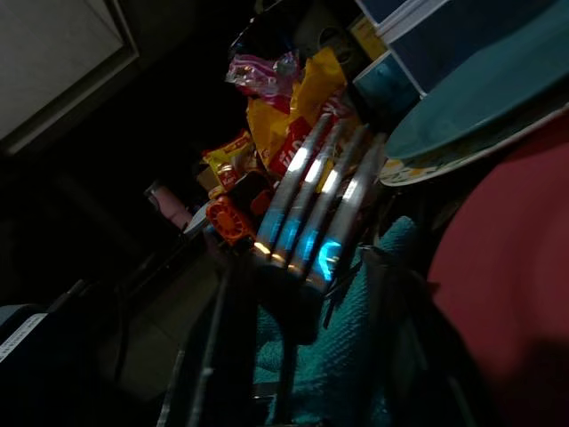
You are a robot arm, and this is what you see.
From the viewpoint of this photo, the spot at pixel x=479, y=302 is 13.4 centimetres away.
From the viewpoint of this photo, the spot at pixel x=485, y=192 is 17.6 centimetres away.
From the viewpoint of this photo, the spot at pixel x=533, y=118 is 17.7 centimetres away.
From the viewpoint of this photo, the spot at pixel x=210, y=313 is 7.6 centimetres away.
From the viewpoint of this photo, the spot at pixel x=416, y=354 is 7.0 centimetres away.
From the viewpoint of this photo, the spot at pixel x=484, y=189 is 17.8 centimetres away.
